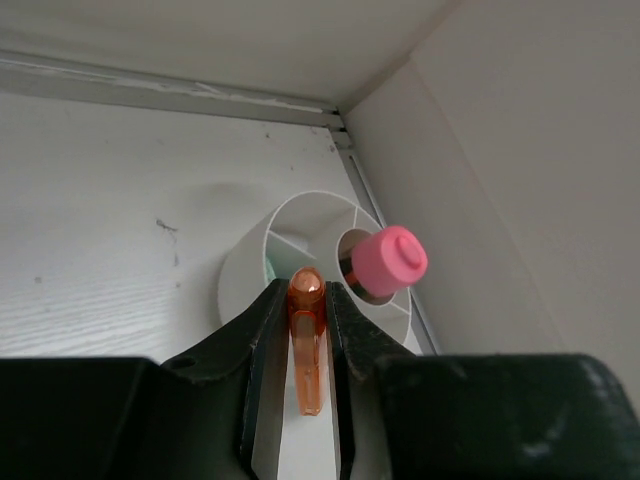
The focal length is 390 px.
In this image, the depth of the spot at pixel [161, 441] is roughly 1.5 inches.
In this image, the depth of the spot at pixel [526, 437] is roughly 1.2 inches.
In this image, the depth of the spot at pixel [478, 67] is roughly 17.5 inches.
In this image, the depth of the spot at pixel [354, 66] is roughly 19.8 inches.
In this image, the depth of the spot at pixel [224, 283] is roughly 11.6 inches.
